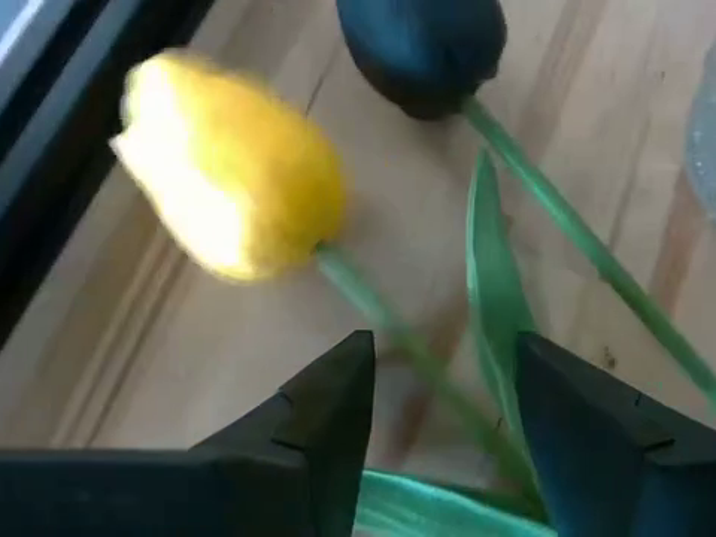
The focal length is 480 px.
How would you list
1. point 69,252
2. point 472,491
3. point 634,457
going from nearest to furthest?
point 634,457, point 472,491, point 69,252

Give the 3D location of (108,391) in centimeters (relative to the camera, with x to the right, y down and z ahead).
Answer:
(-5.3, 2.6, 10.7)

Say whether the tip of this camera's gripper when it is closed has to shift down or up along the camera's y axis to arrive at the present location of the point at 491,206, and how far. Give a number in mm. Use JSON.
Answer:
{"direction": "up", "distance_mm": 34}

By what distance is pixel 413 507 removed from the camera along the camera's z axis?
0.305ft

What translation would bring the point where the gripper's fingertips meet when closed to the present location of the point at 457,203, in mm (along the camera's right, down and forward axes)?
(2, -35, 1)

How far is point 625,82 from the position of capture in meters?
0.114

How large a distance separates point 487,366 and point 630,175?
0.058m

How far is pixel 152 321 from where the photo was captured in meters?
0.110

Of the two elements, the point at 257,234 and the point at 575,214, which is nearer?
the point at 257,234

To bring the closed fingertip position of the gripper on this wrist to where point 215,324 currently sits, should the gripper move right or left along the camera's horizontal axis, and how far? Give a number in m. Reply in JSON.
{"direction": "left", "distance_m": 0.052}

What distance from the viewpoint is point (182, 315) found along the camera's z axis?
11.0cm

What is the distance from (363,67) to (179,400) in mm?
80

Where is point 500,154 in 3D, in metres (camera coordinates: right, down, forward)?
(0.033, -0.027, 0.110)

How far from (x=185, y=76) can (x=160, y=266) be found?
51mm

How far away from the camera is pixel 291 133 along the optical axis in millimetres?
77

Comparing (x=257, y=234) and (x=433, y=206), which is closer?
(x=257, y=234)

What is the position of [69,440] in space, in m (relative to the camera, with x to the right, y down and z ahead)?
(-0.060, 0.036, 0.106)

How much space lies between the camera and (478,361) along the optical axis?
102mm

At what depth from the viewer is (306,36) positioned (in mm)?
119

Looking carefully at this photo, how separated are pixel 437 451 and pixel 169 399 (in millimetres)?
58

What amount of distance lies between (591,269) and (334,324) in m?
0.059

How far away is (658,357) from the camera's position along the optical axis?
0.101 meters

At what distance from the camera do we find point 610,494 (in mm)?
63

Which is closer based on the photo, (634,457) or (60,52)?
(634,457)

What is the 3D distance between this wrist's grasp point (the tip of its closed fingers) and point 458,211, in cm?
3.3

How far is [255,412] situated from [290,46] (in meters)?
0.089

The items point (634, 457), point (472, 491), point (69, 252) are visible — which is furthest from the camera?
point (69, 252)
